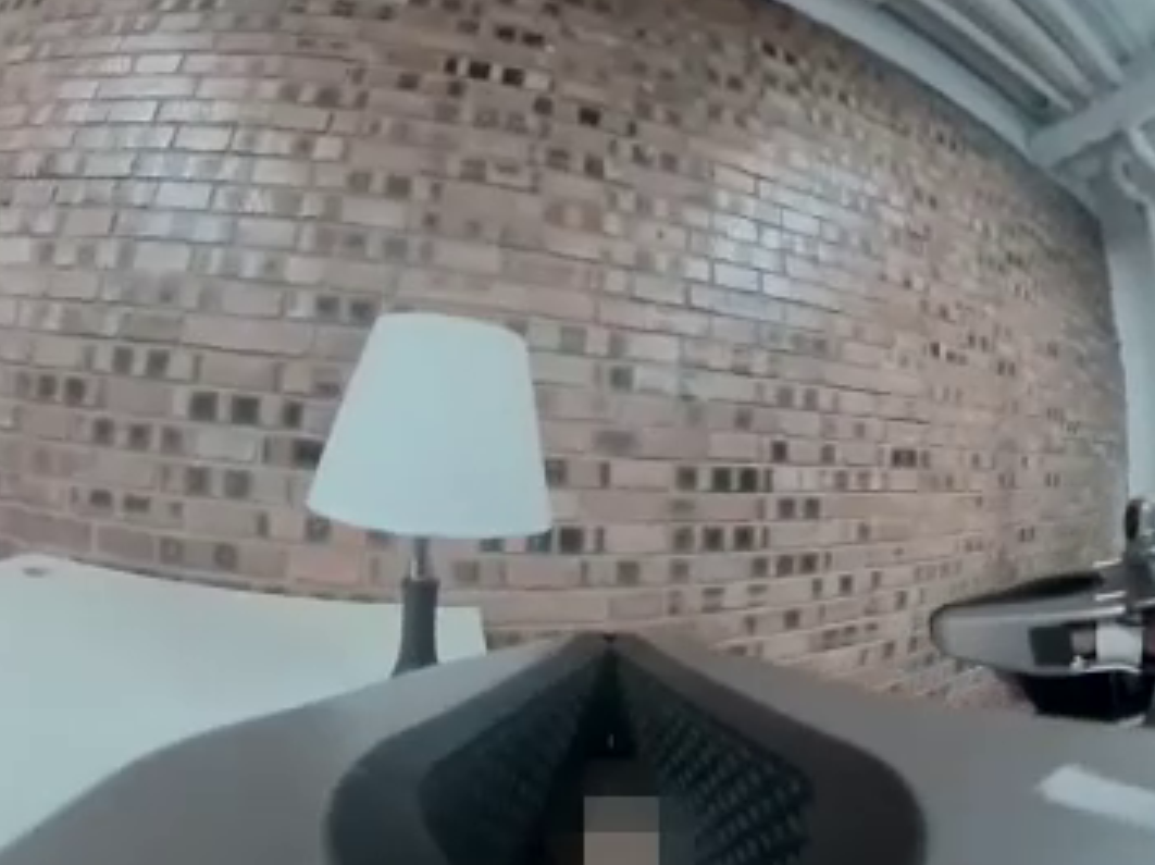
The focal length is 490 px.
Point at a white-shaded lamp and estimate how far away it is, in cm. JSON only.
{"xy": [432, 445], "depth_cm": 35.0}
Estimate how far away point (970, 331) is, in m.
1.287
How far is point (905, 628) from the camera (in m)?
1.076
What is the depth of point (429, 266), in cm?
81.4
